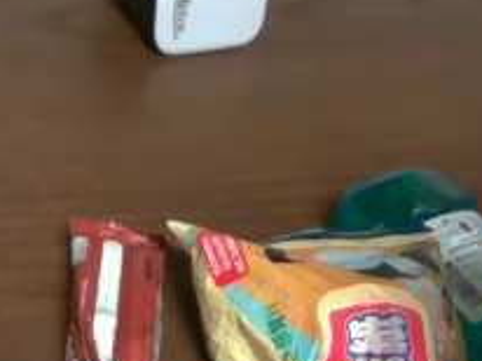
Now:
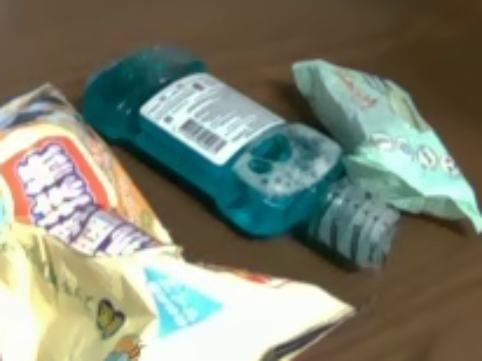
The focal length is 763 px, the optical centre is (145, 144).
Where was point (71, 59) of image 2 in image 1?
[308, 151]
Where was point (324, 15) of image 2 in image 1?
out of view
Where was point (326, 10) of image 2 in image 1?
out of view
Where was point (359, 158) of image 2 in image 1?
out of view
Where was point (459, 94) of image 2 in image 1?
out of view
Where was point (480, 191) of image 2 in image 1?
out of view
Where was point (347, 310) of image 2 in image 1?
out of view
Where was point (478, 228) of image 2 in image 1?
out of view
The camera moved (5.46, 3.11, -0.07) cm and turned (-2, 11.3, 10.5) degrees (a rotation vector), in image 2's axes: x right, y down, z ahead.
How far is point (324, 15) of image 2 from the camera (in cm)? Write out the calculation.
In image 1: out of view, so can't triangulate
Estimated depth ≈ 57.5 cm
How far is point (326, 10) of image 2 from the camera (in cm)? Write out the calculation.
In image 1: out of view, so can't triangulate
Estimated depth ≈ 58.3 cm
